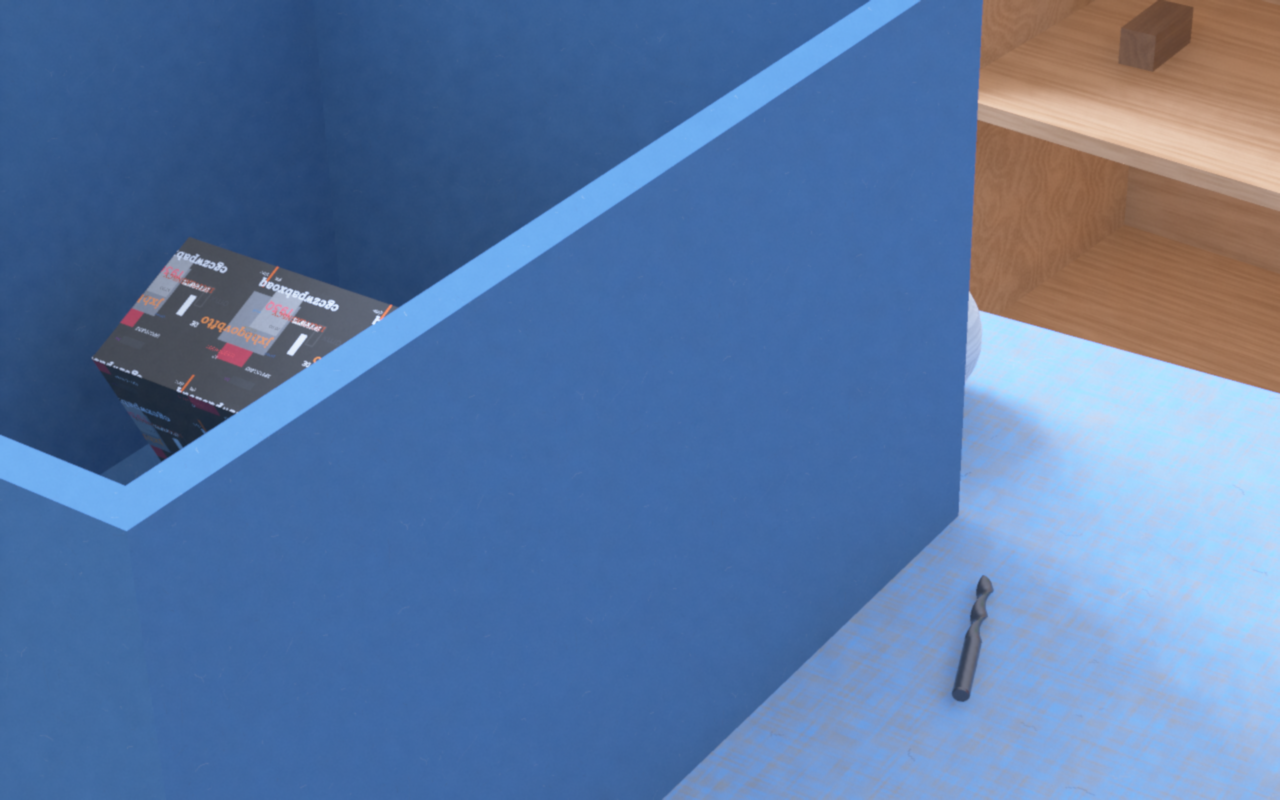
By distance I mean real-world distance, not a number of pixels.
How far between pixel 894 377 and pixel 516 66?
199 mm

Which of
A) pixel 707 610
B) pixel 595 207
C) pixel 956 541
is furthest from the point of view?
pixel 956 541

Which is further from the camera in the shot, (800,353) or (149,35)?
(149,35)

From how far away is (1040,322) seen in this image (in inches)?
86.77

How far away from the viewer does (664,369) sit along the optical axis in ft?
2.55

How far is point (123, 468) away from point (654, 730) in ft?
0.94

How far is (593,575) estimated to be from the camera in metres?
0.78

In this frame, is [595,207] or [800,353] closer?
[595,207]

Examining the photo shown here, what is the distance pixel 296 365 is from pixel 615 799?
0.623 ft

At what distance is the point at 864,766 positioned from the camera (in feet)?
2.84

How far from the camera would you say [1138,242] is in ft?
7.61

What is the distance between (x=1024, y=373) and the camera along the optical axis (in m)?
1.08

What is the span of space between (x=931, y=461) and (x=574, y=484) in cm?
23.6

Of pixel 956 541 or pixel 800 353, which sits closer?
pixel 800 353

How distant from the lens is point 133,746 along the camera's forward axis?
63.5 centimetres

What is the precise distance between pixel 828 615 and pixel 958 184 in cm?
15.4

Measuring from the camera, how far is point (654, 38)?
3.131 ft

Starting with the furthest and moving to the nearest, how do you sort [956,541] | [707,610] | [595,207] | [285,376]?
[956,541]
[285,376]
[707,610]
[595,207]

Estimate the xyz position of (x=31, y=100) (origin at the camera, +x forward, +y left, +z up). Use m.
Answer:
(0.935, 0.213, 0.105)

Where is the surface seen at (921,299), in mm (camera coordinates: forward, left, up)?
(909, -96, 34)

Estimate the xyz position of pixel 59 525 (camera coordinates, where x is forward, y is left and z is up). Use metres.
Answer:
(0.611, 0.133, -0.029)

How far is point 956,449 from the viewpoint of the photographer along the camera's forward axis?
97.0cm

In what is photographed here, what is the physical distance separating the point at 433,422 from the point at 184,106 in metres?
0.36
